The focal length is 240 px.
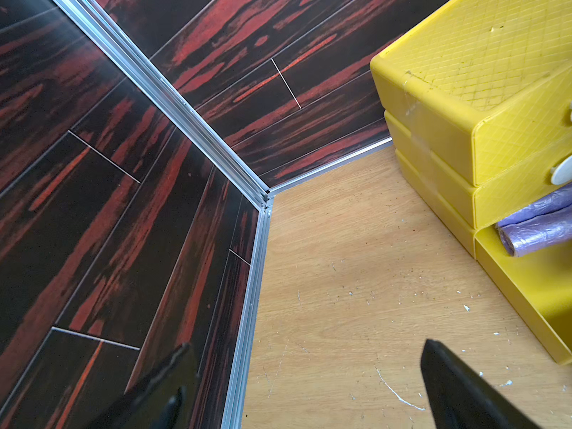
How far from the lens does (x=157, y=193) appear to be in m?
0.462

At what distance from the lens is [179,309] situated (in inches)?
17.29

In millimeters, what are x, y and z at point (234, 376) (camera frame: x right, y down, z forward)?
(-96, 289, 464)

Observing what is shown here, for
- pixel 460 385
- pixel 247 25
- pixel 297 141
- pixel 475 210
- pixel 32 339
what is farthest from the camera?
pixel 297 141

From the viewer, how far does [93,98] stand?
0.413m

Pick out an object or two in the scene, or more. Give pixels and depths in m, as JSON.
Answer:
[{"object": "open drawer", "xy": [555, 297], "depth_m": 0.250}]

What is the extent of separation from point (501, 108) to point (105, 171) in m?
0.498

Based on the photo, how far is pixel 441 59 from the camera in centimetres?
24.2

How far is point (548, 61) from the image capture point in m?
0.171

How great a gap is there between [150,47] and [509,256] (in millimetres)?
658

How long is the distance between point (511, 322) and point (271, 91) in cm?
51.8

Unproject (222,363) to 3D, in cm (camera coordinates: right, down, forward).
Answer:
(-12.2, 27.5, 48.4)

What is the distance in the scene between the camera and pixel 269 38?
428 mm

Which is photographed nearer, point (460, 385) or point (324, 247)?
point (460, 385)

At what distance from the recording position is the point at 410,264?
366 mm

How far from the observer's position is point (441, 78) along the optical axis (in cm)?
22.7

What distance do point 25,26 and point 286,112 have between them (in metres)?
0.397

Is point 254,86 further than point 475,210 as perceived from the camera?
Yes
